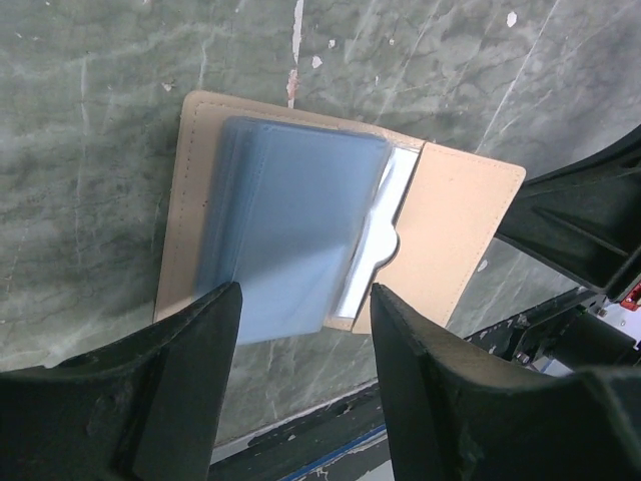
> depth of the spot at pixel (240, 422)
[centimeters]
21.5 centimeters
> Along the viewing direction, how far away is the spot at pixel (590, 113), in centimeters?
27.1 centimeters
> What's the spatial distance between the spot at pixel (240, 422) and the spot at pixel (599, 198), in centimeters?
22.0 centimeters
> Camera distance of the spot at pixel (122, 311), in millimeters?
146 millimeters
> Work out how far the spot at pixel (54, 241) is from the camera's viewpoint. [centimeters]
12.2 centimeters
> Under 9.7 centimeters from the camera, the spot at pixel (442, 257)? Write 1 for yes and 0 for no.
0
